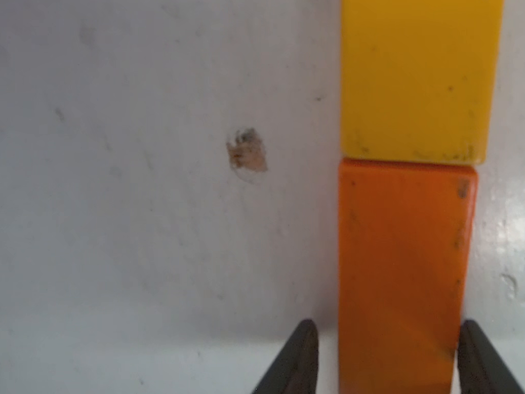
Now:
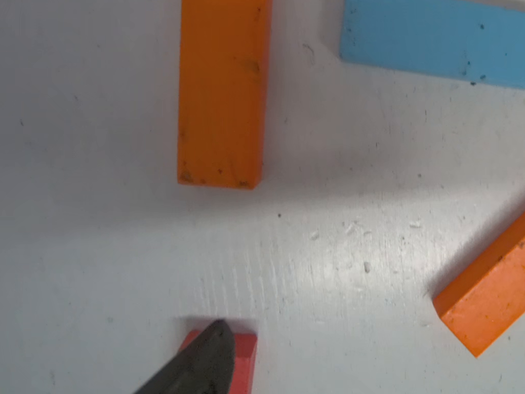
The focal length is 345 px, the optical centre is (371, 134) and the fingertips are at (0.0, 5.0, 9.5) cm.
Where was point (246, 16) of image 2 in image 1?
[439, 294]
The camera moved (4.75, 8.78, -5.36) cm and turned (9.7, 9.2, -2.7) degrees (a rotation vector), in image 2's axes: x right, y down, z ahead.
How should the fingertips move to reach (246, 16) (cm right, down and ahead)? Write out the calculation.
In image 1: (439, 294)
Lens distortion: small
Corrected for the turn = (439, 294) rotated by (-9.7, -9.2, 2.7) degrees = (377, 370)
Disparity in y = 370 - 16 = 354 px
Pixels from centre = 370 - 134 = 236 px
Depth = (focal length * move down - pixels from centre * move ahead) / disparity = (345 * 8.78 - 236 * (-5.36)) / 354 = (3029.1 - (-1264.96)) / 354 = 4294.06 / 354 = 12.1 cm
Right of the camera ~ -4.4 cm
Down from the camera ~ -3.9 cm
From the fingertips = (right, down, depth) - fingertips = (-4.4, -3.9, 12.1) - (0.0, 5.0, 9.5) = (-4.4, -8.9, 2.6) cm
Between the fingers? no
